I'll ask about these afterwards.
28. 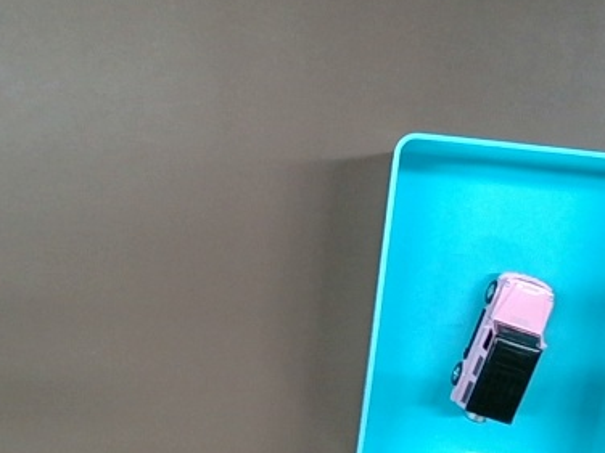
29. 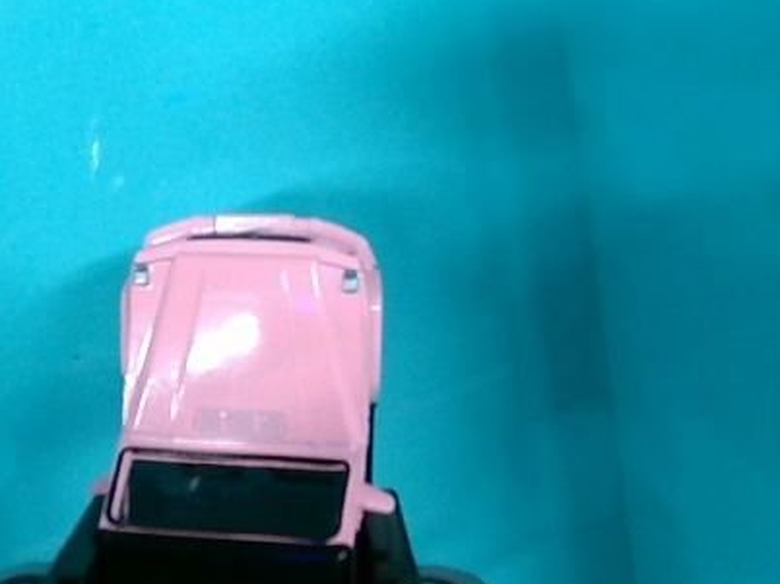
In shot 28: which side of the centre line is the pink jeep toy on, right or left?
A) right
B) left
A
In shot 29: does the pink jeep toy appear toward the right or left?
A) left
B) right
A
